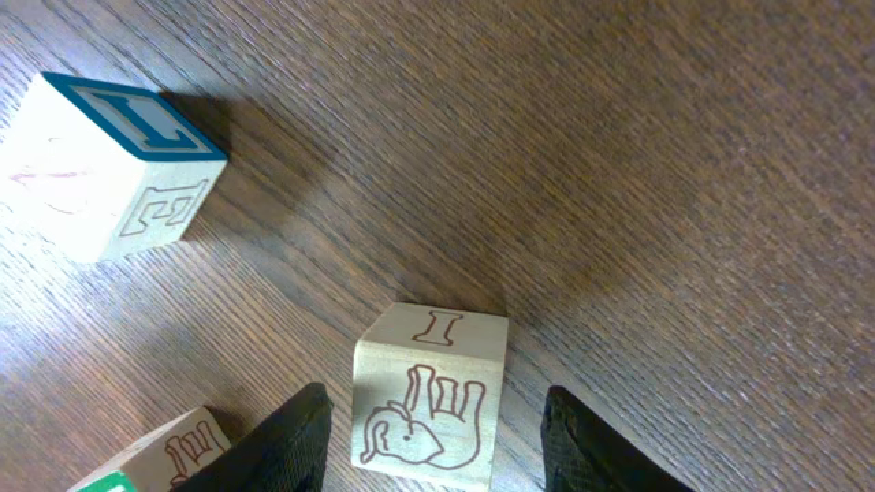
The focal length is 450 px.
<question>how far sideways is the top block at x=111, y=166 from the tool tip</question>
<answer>Left: 68 mm</answer>
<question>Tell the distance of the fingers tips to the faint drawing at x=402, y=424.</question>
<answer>8 mm</answer>
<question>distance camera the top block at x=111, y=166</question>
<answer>93 mm</answer>
